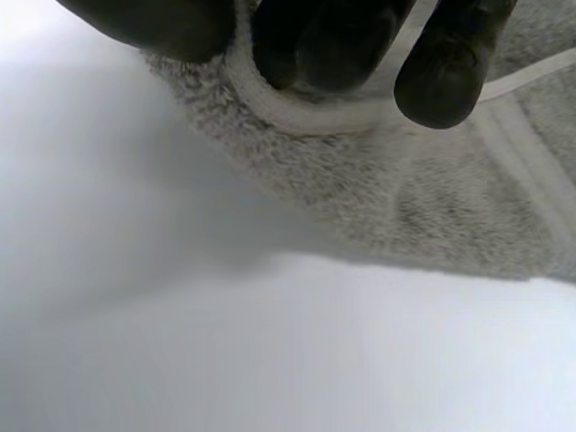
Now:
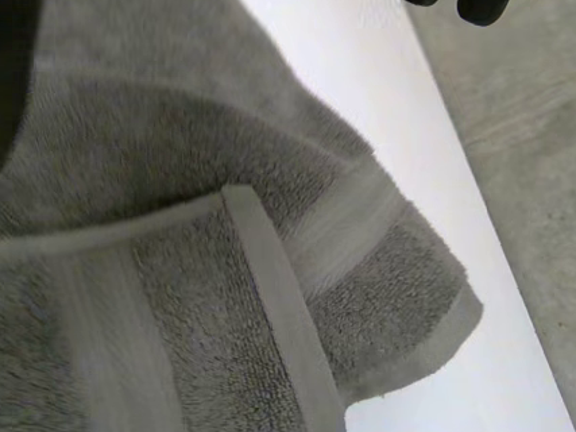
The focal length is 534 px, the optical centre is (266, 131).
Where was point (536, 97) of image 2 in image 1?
out of view
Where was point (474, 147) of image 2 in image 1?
out of view
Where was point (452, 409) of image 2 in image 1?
out of view
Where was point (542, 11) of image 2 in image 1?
out of view
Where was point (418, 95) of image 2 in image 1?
out of view
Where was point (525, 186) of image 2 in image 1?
out of view
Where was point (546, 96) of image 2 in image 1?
out of view
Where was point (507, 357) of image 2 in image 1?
out of view
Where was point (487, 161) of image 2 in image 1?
out of view
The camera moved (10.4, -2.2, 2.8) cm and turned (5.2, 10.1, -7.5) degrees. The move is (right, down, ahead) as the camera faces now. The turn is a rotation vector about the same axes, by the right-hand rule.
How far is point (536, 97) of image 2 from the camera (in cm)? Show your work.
Match in image 1: out of view, so can't triangulate
Estimated depth ≈ 55.8 cm
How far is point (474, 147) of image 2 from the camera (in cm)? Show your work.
Match in image 1: out of view, so can't triangulate
Estimated depth ≈ 59.7 cm
